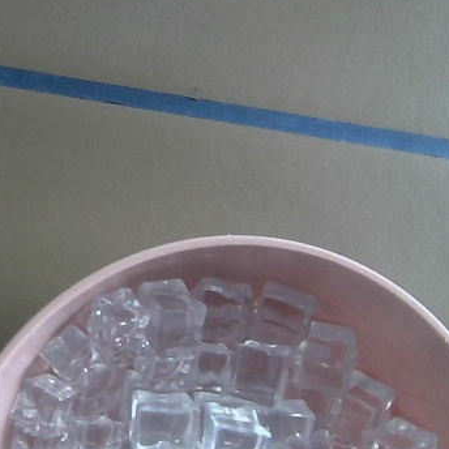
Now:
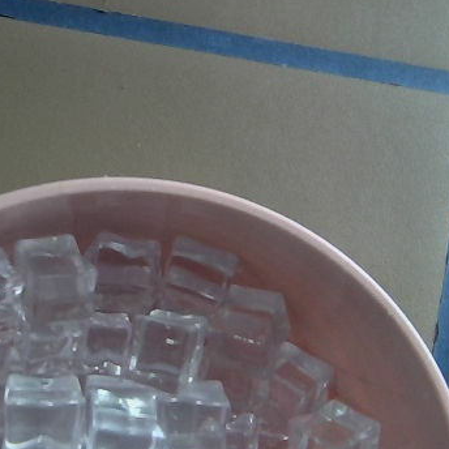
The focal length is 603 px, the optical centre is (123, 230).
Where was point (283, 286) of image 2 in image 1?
[354, 322]
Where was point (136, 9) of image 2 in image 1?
[221, 97]
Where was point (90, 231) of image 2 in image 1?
[195, 276]
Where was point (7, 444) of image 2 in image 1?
[138, 445]
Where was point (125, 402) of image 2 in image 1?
[232, 411]
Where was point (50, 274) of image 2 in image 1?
[166, 310]
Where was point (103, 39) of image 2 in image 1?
[194, 121]
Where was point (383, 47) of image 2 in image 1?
[425, 125]
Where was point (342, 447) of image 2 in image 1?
out of view
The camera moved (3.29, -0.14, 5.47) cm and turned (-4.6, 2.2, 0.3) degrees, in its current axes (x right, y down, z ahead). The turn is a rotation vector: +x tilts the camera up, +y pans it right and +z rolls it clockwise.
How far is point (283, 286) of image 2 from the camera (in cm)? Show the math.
In image 1: (354, 322)
Lens distortion: small
With the camera's turn undone = (354, 322) rotated by (4.6, -2.2, -0.3) degrees = (326, 271)
Parallax in x = 326 - 283 = 43 px
Pixels from centre = 326 - 123 = 203 px
Depth = (focal length · move right - pixels from centre · move ahead) / parallax = (603 · 3.29 - 203 · 5.47) / 43 = (1983.87 - 1110.41) / 43 = 873.46 / 43 = 20.3 cm
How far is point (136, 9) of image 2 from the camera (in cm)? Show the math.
In image 1: (221, 97)
Lens distortion: small
With the camera's turn undone = (221, 97) rotated by (4.6, -2.2, -0.3) degrees = (198, 46)
Parallax in x = 198 - 136 = 62 px
Pixels from centre = 198 - 123 = 75 px
Depth = (focal length · move right - pixels from centre · move ahead) / parallax = (603 · 3.29 - 75 · 5.47) / 62 = (1983.87 - 410.25) / 62 = 1573.62 / 62 = 25.4 cm
